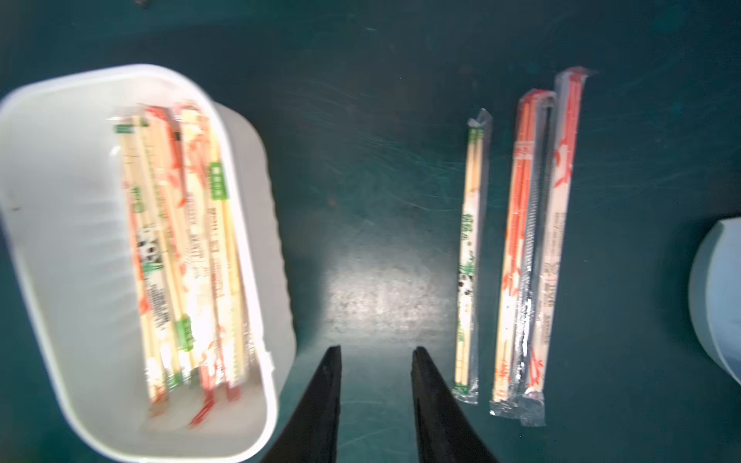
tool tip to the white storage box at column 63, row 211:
25.3 centimeters.
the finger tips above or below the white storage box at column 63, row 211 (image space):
Below.
